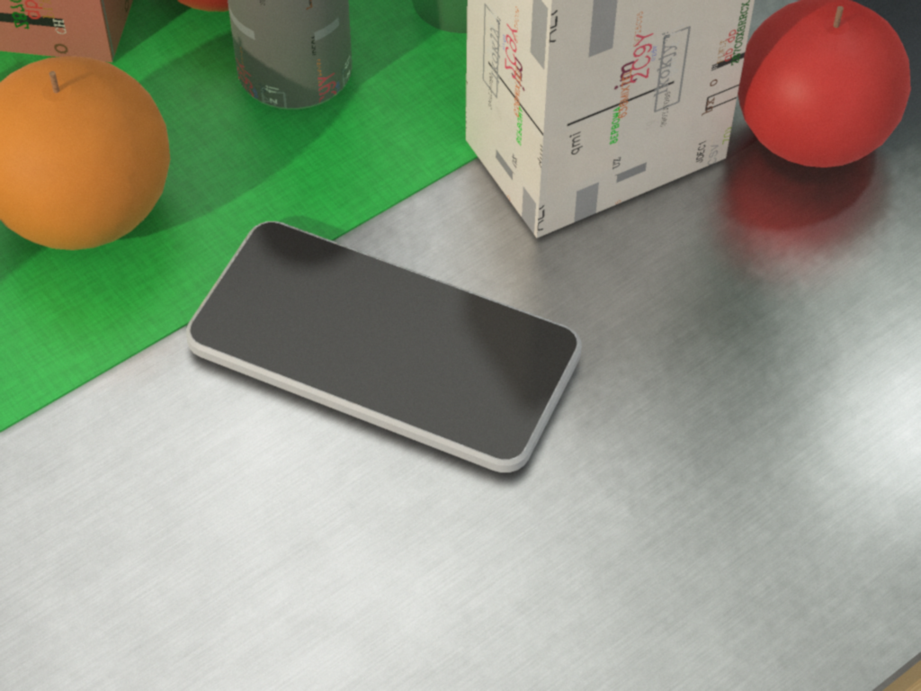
Input: Along the viewing direction, how far away is the phone at column 387, row 345? Measure in mm. A rough figure will do. Reply in plain English.
Output: Around 774mm.
Input: real length of the phone at column 387, row 345? Measure in mm. A rough figure will do. Reply in plain English.
Output: 153mm or so.
